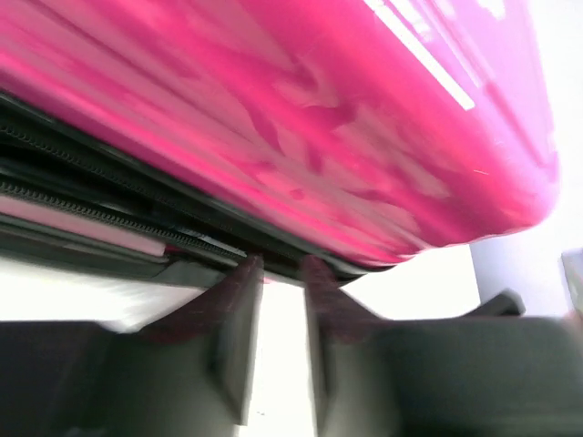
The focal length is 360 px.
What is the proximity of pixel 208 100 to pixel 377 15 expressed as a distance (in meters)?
0.055

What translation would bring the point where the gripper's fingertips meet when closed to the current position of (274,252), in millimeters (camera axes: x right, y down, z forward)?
(-2, 4, 50)

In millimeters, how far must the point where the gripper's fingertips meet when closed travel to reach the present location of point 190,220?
48

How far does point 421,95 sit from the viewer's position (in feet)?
0.347

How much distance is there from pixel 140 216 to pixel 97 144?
40 mm

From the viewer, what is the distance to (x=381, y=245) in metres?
0.191

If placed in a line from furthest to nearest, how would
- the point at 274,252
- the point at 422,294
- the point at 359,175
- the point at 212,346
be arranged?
1. the point at 422,294
2. the point at 274,252
3. the point at 359,175
4. the point at 212,346

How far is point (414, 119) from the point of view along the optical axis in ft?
0.370

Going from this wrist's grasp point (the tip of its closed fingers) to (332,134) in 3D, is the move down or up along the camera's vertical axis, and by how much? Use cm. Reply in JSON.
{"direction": "up", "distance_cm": 4.5}

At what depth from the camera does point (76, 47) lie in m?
0.098

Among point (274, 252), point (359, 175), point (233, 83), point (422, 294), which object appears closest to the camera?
point (233, 83)

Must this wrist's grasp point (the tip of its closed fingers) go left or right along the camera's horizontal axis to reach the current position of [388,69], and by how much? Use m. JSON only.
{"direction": "right", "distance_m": 0.034}

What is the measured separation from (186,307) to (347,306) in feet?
0.135

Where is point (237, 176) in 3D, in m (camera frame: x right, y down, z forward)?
(-0.021, -0.017, 0.146)

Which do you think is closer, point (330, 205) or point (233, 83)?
point (233, 83)

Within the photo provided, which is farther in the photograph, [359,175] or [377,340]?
[359,175]

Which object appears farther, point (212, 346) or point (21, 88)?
point (21, 88)

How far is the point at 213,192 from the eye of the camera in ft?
0.516

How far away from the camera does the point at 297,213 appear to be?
0.169 metres

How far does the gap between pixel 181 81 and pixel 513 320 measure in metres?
0.103

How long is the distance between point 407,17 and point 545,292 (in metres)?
0.700

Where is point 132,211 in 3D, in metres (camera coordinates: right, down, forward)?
(-0.070, -0.002, 0.159)

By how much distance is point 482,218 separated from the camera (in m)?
0.154

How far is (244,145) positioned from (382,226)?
8.3 cm

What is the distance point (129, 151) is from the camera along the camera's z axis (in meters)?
0.136

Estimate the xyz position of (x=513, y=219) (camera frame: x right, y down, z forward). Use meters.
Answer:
(0.099, 0.001, 0.150)

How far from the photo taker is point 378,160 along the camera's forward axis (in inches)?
5.14
